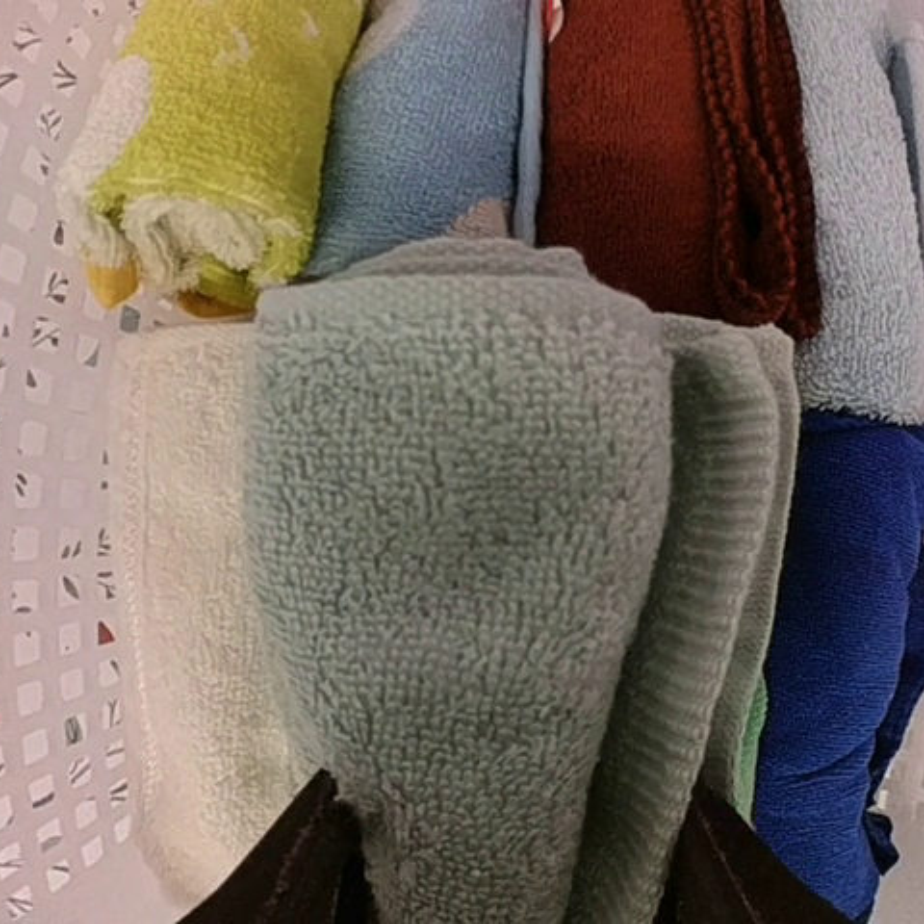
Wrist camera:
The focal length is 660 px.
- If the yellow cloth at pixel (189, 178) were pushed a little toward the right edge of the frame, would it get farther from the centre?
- no
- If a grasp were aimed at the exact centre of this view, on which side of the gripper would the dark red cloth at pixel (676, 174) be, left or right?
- right
